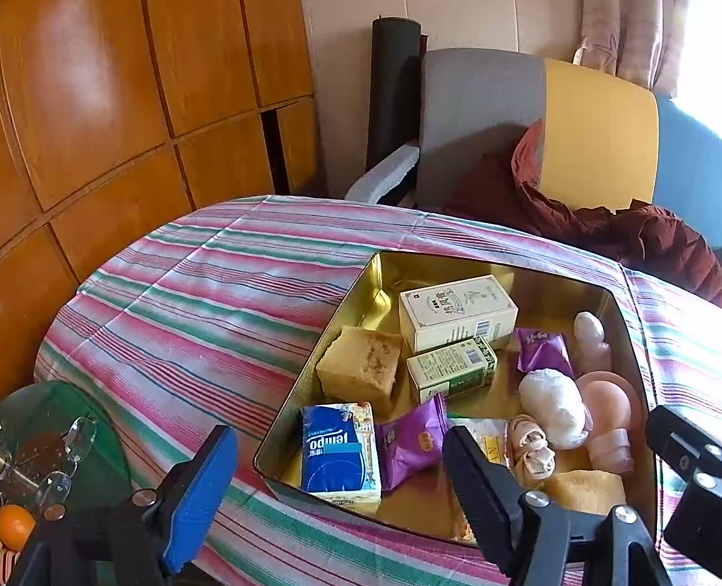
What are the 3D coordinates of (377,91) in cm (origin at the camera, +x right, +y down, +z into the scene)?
(6.5, -69.3, 101.2)

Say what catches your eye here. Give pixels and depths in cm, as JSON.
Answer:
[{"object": "cream box", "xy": [457, 313], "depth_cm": 28.8}, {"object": "smaller green-and-cream box", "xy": [452, 369], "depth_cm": 26.6}, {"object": "blue-and-white tissue pack", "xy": [340, 456], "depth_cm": 21.3}]

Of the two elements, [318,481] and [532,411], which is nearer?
[318,481]

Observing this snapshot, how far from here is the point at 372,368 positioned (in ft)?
0.904

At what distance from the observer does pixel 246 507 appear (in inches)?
8.06

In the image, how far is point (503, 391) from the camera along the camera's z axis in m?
0.277

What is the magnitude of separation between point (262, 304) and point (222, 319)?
0.051 m

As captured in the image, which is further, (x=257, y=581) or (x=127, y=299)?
(x=127, y=299)

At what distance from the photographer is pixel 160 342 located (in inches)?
13.84

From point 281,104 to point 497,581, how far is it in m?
1.306

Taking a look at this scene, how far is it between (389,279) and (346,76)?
1.147 m

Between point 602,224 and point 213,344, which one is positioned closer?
point 213,344

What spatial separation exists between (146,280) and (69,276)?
0.231 metres

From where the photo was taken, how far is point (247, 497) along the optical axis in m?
0.212

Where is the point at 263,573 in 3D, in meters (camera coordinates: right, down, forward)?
(-0.064, 0.189, 0.165)

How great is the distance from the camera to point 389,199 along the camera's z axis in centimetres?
109.6

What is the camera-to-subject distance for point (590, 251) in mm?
634

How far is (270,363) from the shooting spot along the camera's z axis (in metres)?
0.321
